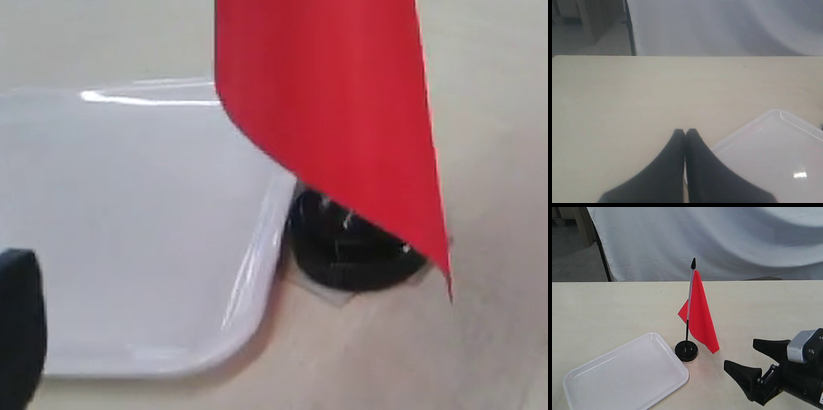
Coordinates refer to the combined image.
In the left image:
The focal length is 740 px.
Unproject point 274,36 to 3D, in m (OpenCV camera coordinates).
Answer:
(0.000, -0.043, 0.188)

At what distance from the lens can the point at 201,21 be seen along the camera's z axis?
1.790 ft

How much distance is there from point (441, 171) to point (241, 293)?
118mm

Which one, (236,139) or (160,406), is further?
(236,139)

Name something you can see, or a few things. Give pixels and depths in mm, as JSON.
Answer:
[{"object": "tray", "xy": [72, 233], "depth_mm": 382}, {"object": "flag", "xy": [319, 21], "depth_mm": 186}]

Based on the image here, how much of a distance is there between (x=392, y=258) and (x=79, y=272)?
14.9cm

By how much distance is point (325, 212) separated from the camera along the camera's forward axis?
327mm

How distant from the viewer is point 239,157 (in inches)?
15.90

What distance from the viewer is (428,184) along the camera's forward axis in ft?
0.671

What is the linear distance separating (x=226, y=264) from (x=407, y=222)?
0.154m

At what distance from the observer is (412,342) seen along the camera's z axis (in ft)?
0.961

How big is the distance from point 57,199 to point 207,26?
194 mm

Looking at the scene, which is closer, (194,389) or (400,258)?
(194,389)

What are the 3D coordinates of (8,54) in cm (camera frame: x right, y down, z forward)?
(-19.5, -11.1, 55.7)

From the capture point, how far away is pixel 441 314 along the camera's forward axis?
11.84 inches

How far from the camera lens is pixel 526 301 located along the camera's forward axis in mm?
297

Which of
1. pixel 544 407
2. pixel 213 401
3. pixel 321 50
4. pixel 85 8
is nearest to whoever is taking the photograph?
pixel 544 407

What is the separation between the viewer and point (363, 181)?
19.5 centimetres
